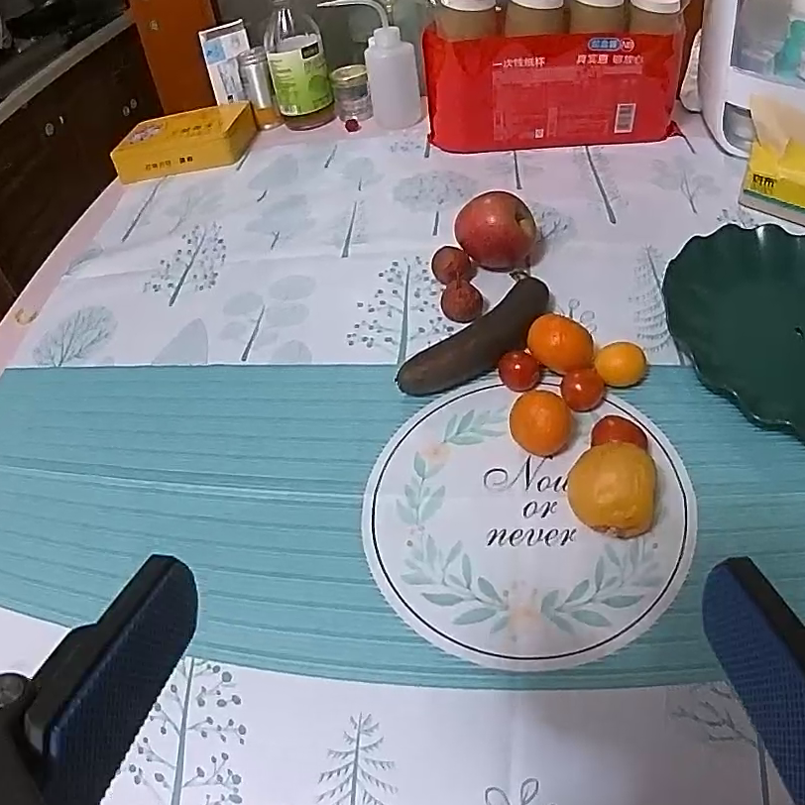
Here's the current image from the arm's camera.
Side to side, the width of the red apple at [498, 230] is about 6.7 cm.
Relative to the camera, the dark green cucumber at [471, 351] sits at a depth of 41.3 cm.
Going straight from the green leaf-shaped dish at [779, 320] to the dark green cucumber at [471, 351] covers 25.4 cm.
